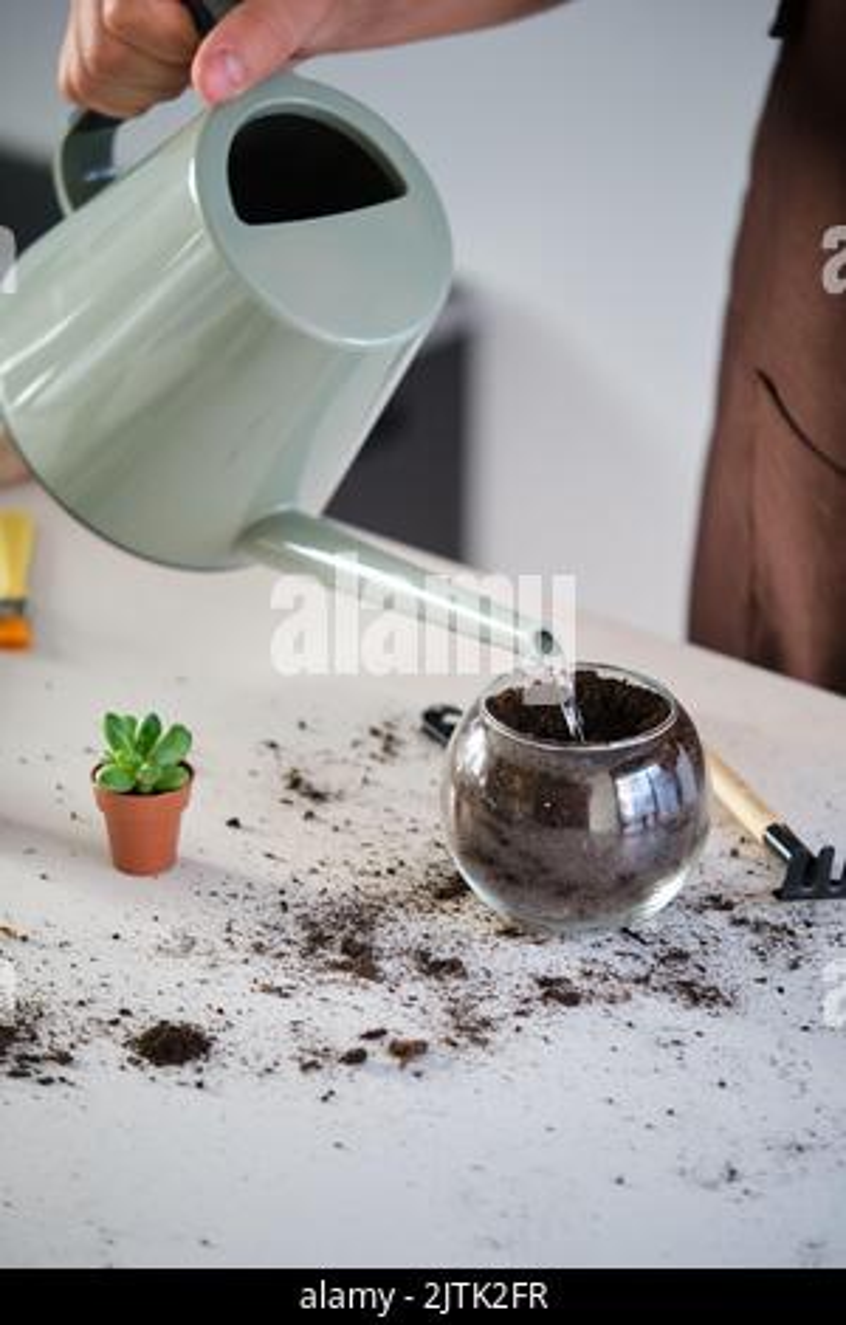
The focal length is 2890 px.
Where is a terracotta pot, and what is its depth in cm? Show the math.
Location: (145, 827)
Endpoints: (97, 771), (156, 872)
Span in pixels = √((156 - 97)² + (872 - 771)²) = 117 px
Actual span ≈ 5.7 cm
Depth = focal length × actual span / span in pixels = 2890 × 5.7 / 117 = 140.8 cm
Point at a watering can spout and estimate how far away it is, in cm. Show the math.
Location: (390, 582)
Endpoints: (255, 525), (562, 652)
Span in pixels = √((562 - 255)² + (652 - 525)²) = 332 px
Actual span ≈ 16.1 cm
Depth = focal length × actual span / span in pixels = 2890 × 16.1 / 332 = 140.1 cm
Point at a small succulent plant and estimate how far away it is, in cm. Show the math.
Location: (142, 756)
Endpoints: (105, 754), (184, 759)
Span in pixels = √((184 - 105)² + (759 - 754)²) = 79 px
Actual span ≈ 3.8 cm
Depth = focal length × actual span / span in pixels = 2890 × 3.8 / 79 = 139.0 cm
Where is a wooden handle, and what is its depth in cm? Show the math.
Location: (740, 799)
Endpoints: (709, 751), (765, 830)
Span in pixels = √((765 - 709)² + (830 - 751)²) = 97 px
Actual span ≈ 4.9 cm
Depth = focal length × actual span / span in pixels = 2890 × 4.9 / 97 = 146.0 cm
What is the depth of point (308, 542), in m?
1.413
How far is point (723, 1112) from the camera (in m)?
1.265
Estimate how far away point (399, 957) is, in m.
1.363
